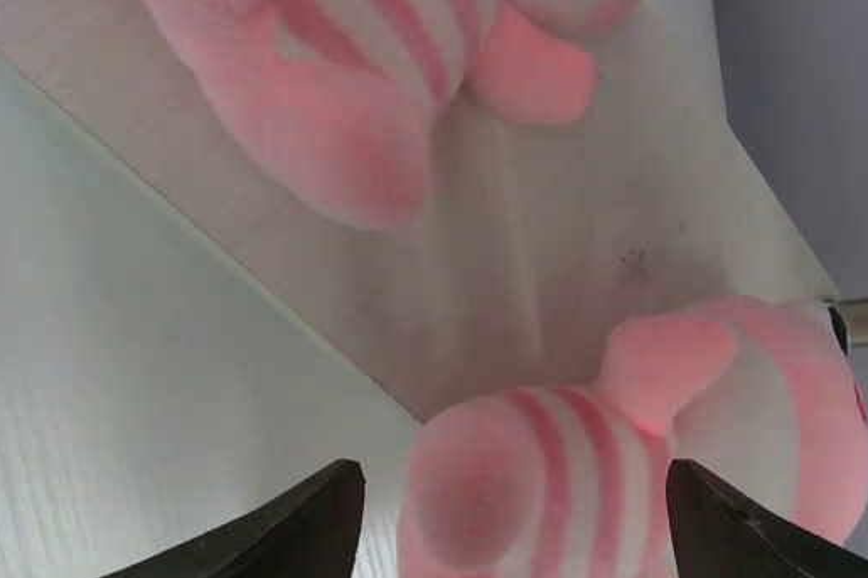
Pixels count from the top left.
Where is the plush at (533, 514) left-right relative to the gripper fingers, and how far? [m]
0.004 metres right

How far to go forward till I'm level with the plush at (533, 514)? [m]
0.006 metres

